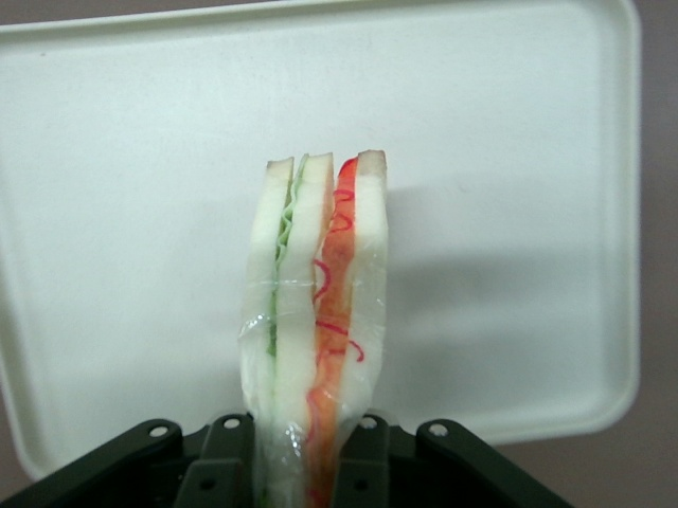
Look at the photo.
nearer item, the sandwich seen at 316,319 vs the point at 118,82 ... the sandwich seen at 316,319
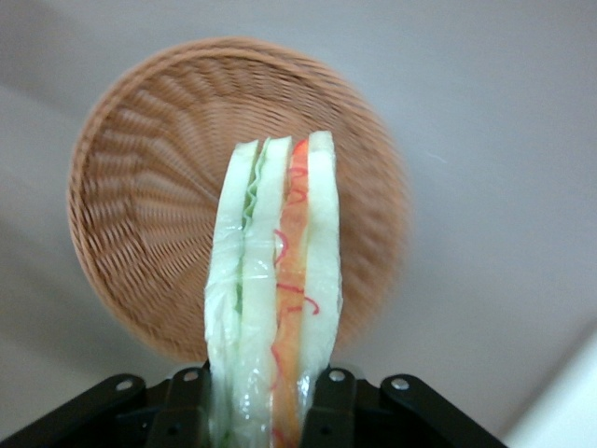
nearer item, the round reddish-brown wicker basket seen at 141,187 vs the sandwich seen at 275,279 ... the sandwich
